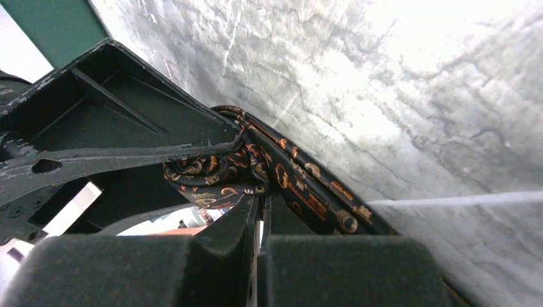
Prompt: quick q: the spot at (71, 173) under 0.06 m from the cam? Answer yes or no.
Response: No.

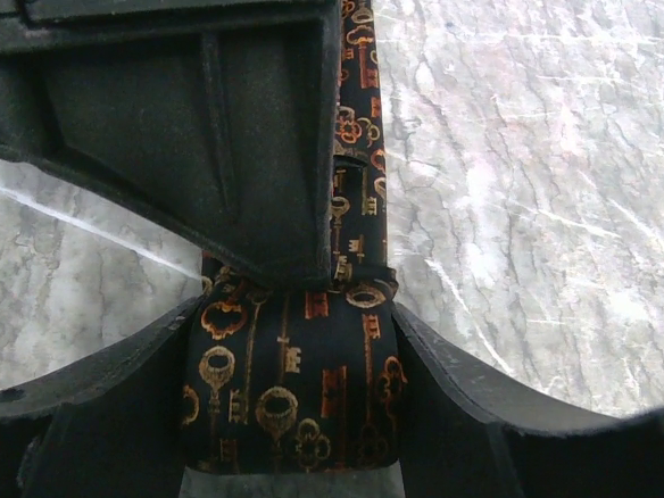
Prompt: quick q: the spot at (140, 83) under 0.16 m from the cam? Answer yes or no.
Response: Yes.

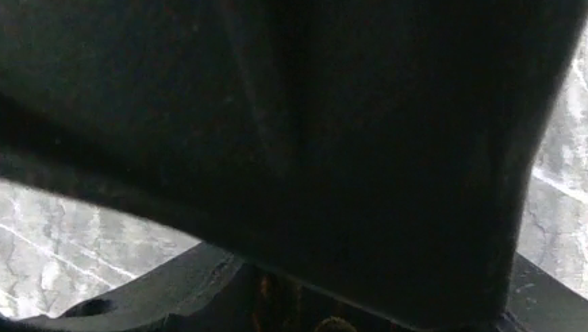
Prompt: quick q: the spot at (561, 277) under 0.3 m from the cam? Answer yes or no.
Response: Yes.

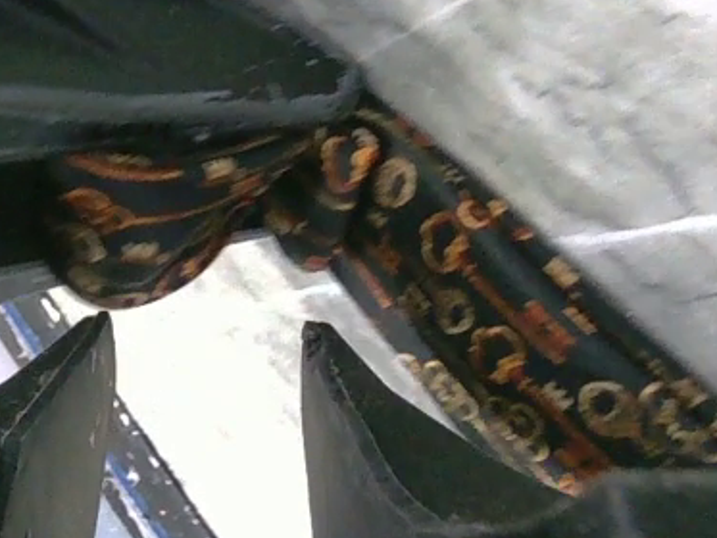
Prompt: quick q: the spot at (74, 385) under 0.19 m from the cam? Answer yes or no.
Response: Yes.

